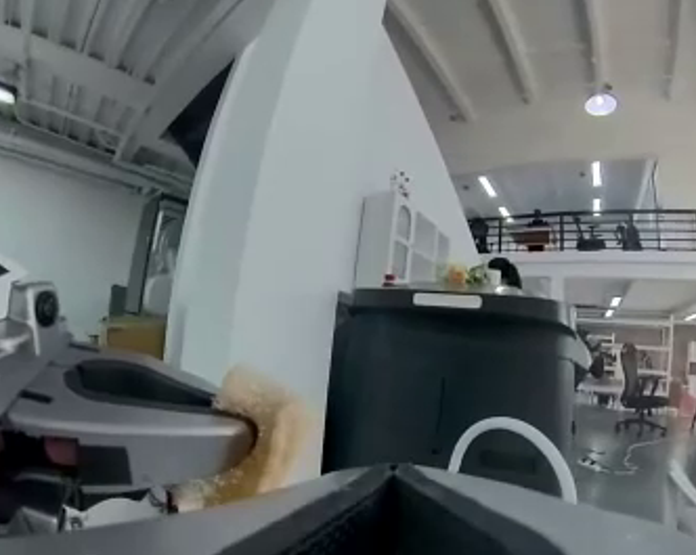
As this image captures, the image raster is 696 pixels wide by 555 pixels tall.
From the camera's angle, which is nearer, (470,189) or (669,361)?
(669,361)

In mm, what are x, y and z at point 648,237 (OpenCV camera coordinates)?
(5292, -855, 4140)

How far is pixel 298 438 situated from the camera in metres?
0.125

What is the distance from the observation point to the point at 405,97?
256.2 centimetres

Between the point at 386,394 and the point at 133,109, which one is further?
the point at 133,109

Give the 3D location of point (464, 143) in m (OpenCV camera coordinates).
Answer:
(2.298, -2.794, 5.971)

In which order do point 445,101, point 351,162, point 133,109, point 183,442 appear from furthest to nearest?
point 445,101, point 133,109, point 351,162, point 183,442

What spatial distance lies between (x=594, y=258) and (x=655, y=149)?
2284mm

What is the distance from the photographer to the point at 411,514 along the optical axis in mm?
80

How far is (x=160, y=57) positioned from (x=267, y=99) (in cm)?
209.9

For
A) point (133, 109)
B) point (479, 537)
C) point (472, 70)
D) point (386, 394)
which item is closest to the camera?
point (479, 537)

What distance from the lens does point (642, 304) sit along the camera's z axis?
433.4 centimetres

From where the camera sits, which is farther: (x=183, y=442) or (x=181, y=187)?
(x=181, y=187)

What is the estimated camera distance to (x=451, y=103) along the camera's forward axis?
224.20 inches

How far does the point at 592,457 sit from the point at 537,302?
3.057 meters

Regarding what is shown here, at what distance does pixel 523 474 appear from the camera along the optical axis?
19.00 inches

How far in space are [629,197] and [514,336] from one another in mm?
6538

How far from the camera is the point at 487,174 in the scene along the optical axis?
5880mm

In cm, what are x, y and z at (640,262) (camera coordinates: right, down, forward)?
(501.0, -37.5, 410.3)

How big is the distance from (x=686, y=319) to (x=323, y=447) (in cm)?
664.0

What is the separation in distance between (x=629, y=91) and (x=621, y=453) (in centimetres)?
602.1

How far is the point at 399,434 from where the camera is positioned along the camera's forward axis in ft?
1.996

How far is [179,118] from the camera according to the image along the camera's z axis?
7.525ft
